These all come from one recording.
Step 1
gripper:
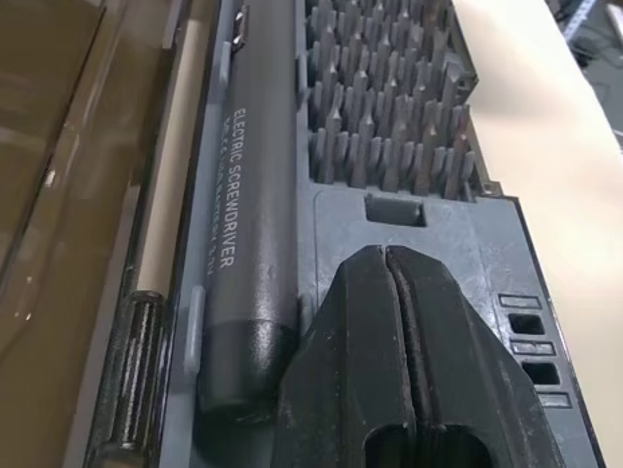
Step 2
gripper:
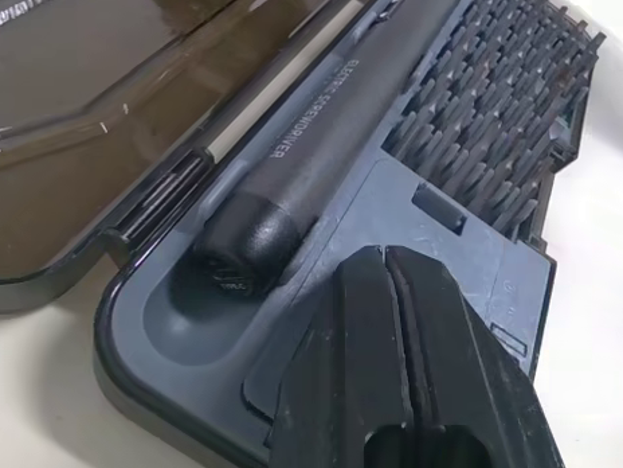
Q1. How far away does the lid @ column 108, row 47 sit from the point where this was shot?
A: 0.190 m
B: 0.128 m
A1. B

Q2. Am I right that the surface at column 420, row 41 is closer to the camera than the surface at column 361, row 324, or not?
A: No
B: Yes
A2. A

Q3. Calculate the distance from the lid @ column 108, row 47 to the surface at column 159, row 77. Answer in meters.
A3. 0.014 m

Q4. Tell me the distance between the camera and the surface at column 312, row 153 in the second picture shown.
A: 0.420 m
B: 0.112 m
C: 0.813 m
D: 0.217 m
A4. B

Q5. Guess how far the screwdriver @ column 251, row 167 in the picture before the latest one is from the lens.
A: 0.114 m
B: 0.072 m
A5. A

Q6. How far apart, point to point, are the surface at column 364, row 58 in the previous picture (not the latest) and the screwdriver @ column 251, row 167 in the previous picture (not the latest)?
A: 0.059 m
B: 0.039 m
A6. A

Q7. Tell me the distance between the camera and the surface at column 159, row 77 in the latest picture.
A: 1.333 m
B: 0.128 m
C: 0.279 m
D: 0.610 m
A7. B

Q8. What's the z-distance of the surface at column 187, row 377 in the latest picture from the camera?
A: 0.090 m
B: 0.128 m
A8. A

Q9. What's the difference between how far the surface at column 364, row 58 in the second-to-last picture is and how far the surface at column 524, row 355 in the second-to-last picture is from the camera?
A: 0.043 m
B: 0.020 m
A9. A

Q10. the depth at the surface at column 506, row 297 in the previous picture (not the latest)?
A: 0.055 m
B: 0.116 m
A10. B

